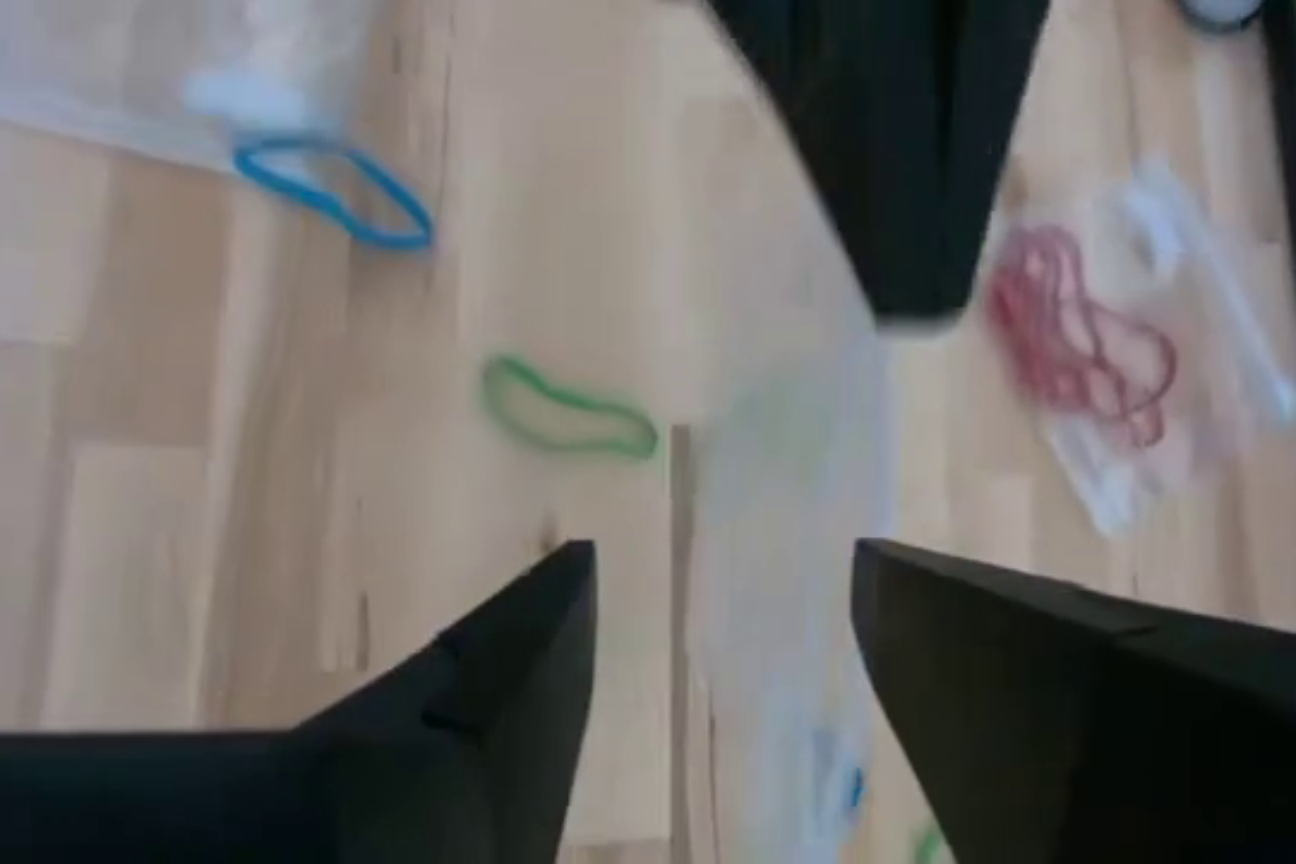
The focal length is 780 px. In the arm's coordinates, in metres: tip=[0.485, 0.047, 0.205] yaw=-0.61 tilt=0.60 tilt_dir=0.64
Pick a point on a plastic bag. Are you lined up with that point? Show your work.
Plastic bag: at (1155, 385)
Where the gripper would land if it went straight down: (567, 589)
Error right in the picture ≈ 0.298 m
Error up in the picture ≈ 0.103 m
Picture right, in the arm's axes = (cos(yaw), sin(yaw)) = (cos(-0.61), sin(-0.61)) = (0.820, -0.573)
Picture up, in the arm's axes = (-sin(yaw), cos(yaw)) = (0.573, 0.820)
Move = error right · picture right + error up · picture up = 0.298 · (0.820, -0.573) + 0.103 · (0.573, 0.820) = (0.303, -0.086) m
Goal = tip + move = (0.485, 0.047) + (0.303, -0.086) = (0.788, -0.039) m
Length of the move = √(0.303² + (-0.086)²) = 0.315 m
Lined up (within 0.02 m)? 0.315 ≥ 0.02, so no
